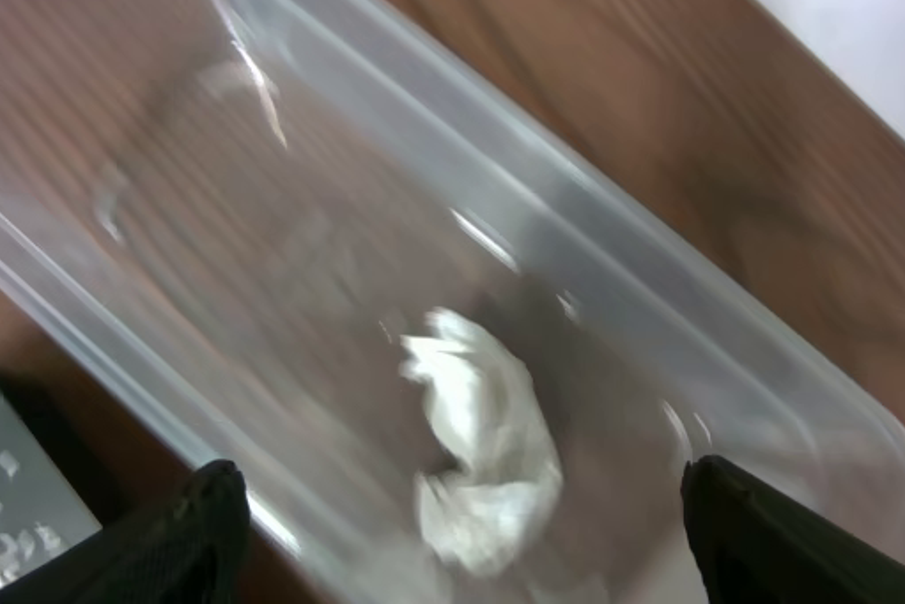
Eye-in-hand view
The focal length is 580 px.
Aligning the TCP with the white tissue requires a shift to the right.
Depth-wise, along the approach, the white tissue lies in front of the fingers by 10.6cm.
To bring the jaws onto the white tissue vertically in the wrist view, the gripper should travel 11.6cm down.
